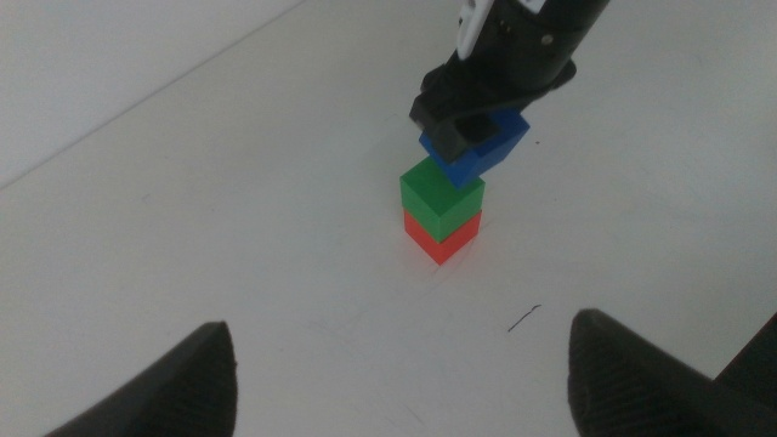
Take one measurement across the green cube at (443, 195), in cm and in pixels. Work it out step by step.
Actual size ≈ 6.4 cm
Opposite edges: (416, 166), (467, 220)
Size in pixels = √((467 - 416)² + (220 - 166)²) = 74 px
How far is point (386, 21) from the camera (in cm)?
67.9
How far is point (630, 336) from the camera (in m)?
0.100
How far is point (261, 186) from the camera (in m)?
0.579
